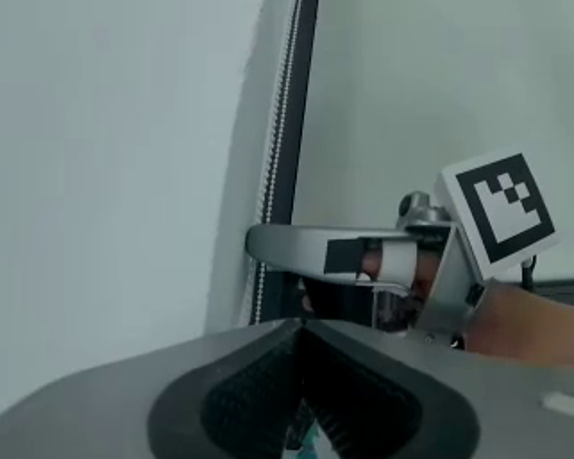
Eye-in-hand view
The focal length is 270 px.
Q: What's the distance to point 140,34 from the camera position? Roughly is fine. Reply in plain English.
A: Along the camera's viewing axis, point 140,34 is 0.09 m out.
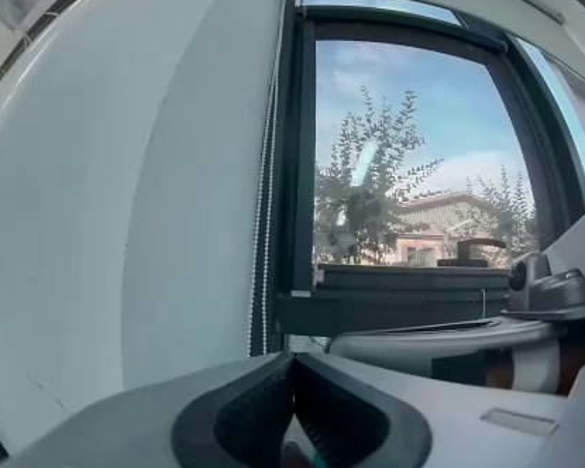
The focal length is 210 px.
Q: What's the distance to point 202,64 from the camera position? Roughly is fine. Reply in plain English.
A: Along the camera's viewing axis, point 202,64 is 0.14 m out.
